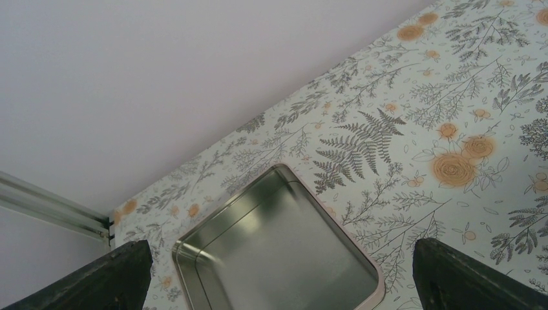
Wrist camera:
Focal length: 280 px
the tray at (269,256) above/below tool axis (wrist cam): down 19.2 centimeters
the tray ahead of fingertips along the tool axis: 19.0 centimeters
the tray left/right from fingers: left 1.2 centimeters
